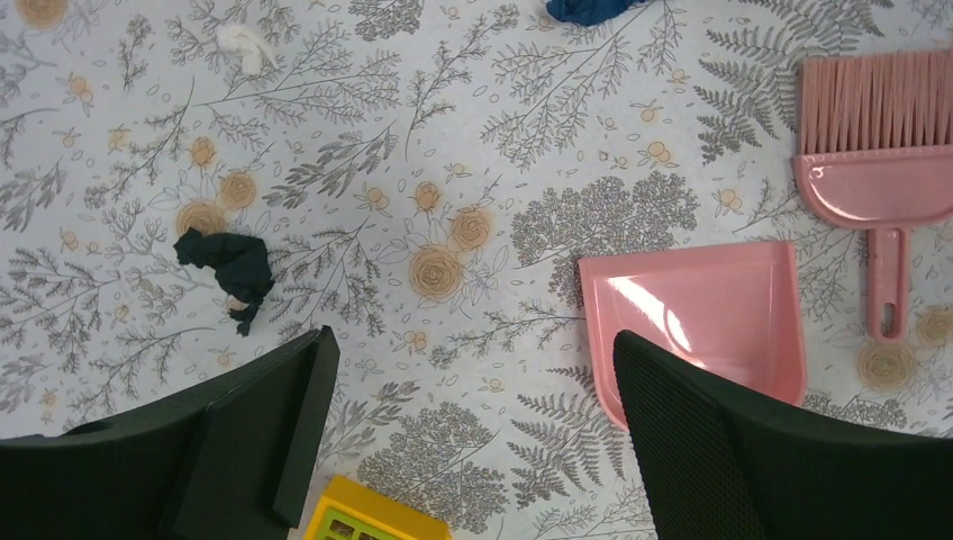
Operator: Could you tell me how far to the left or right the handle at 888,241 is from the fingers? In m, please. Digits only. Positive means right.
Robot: 0.285
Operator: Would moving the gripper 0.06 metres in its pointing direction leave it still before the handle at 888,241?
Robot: Yes.
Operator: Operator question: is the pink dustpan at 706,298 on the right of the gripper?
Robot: Yes.
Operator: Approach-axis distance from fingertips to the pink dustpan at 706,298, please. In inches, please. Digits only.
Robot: 5.0
